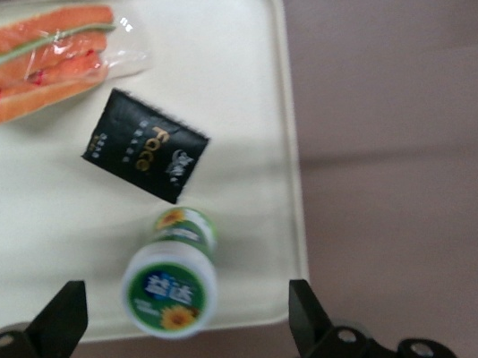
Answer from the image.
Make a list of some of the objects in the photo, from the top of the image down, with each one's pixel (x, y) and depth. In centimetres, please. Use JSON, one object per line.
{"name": "black sachet packet", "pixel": [132, 140], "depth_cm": 23.0}
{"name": "white green plastic bottle", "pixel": [169, 290], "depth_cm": 19.3}

